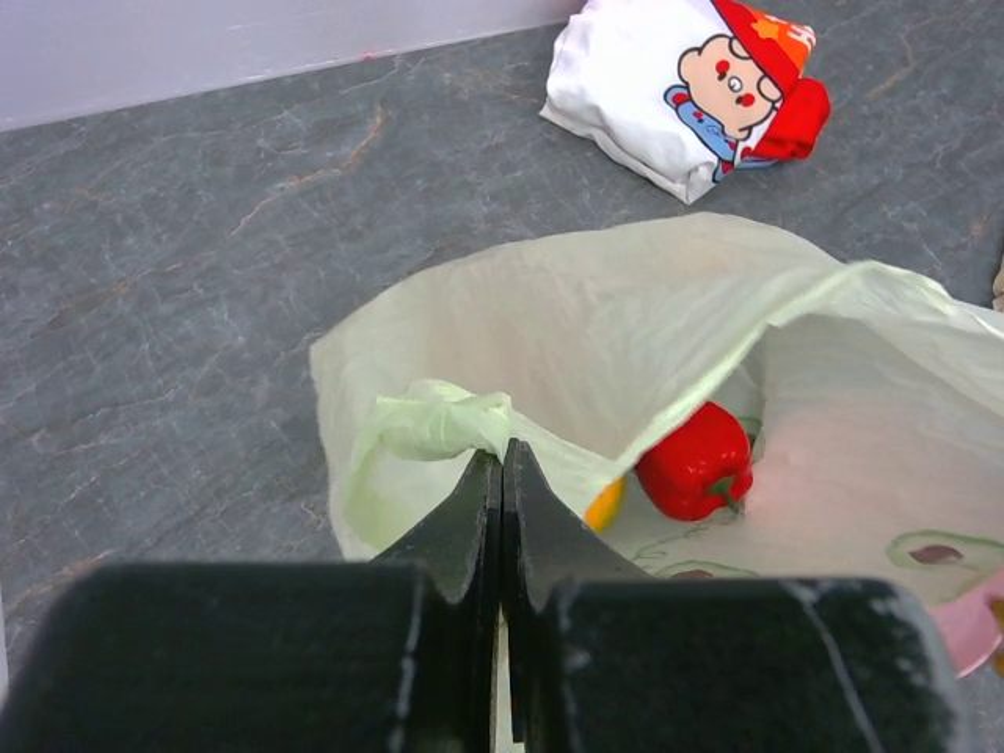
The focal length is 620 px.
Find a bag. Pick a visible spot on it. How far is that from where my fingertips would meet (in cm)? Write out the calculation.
Where the fingertips would meet: pixel (504, 456), depth ≈ 14.9 cm
Bag: pixel (692, 93), depth ≈ 54.1 cm
Forward = object depth - fingertip depth = 54.1 - 14.9 = 39.2 cm
Right of the fingertips ≈ 16.2 cm
Down from the fingertips ≈ -27.2 cm
Distance = √(forward² + right² + down²) = √(39.2² + 16.2² + (-27.2)²) = 50.4 cm
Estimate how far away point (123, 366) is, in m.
0.454
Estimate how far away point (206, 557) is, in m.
0.414
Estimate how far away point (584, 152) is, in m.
0.556
